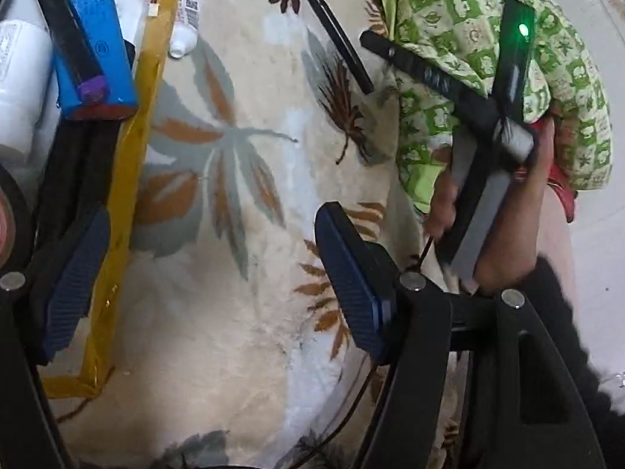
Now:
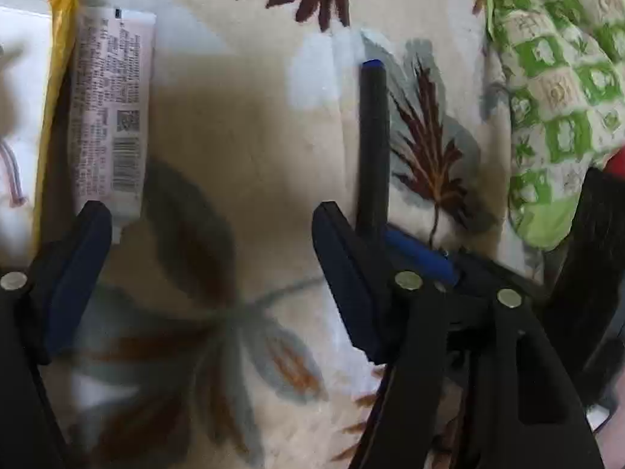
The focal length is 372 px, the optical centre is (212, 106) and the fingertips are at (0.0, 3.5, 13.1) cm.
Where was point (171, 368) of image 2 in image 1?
[195, 152]
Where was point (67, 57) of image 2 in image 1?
out of view
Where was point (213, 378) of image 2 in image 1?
[218, 171]
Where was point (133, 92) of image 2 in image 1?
out of view
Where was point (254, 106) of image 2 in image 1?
[245, 31]
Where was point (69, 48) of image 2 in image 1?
out of view
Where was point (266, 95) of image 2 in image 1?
[251, 28]
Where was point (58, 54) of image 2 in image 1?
out of view
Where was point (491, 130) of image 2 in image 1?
[384, 112]
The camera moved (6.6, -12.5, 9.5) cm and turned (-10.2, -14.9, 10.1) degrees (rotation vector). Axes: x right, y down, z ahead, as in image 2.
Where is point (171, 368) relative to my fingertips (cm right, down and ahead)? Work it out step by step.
Same point in image 1: (195, 152)
Lens distortion: too large to triangulate
Estimated depth ≈ 12.7 cm
Right of the camera ≈ -1.7 cm
Down from the camera ≈ 10.9 cm
From the fingertips = (right, down, depth) − fingertips = (-1.7, 10.9, 12.7) − (0.0, 3.5, 13.1) = (-1.7, 7.4, -0.4) cm
Between the fingers? no
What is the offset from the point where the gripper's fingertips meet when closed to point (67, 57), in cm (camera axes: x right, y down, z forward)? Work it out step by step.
Same point in image 1: out of view, so can't triangulate
Estimated depth ≈ 12.1 cm
Right of the camera ≈ -5.0 cm
Down from the camera ≈ -1.7 cm
From the fingertips = (right, down, depth) − fingertips = (-5.0, -1.7, 12.1) − (0.0, 3.5, 13.1) = (-5.0, -5.2, -1.0) cm
Between the fingers? no
